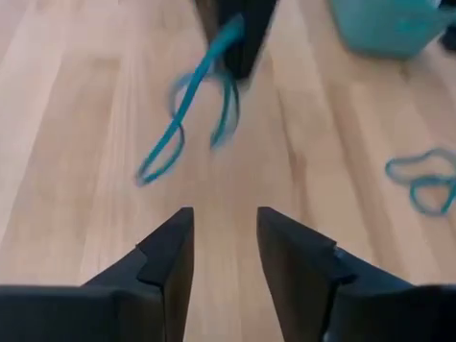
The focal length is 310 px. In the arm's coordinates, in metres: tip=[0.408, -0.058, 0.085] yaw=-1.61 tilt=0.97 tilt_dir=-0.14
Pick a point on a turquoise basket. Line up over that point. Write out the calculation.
Turquoise basket: at (390, 25)
Spot straight below the gripper: (191, 291)
Offset right in the picture ~ 0.179 m
Offset up in the picture ~ 0.236 m
Picture right, in the arm's axes = (cos(yaw), sin(yaw)) = (cos(-1.61), sin(-1.61)) = (-0.039, -0.999)
Picture up, in the arm's axes = (-sin(yaw), cos(yaw)) = (0.999, -0.039)
Move = offset right * picture right + offset up * picture up = 0.179 * (-0.039, -0.999) + 0.236 * (0.999, -0.039) = (0.229, -0.188) m
Target = tip + move = (0.408, -0.058) + (0.229, -0.188) = (0.637, -0.246) m
Distance to move = sqrt(0.229**2 + (-0.188)**2) = 0.296 m
Lined up already (within 0.02 m)? 0.296 >= 0.02, so no
